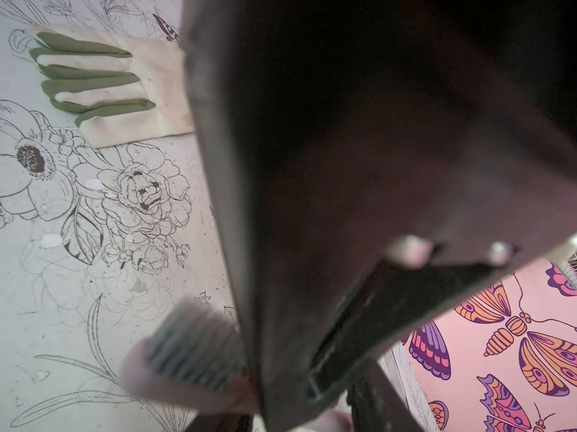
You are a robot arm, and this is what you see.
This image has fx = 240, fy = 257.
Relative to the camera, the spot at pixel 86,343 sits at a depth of 19.5cm.
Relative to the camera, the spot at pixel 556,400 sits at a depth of 47.1cm.
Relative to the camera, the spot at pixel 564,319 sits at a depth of 44.3cm.
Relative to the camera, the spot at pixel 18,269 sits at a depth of 18.4cm.
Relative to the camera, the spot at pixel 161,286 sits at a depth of 24.7cm.
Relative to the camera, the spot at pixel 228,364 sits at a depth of 6.6cm.
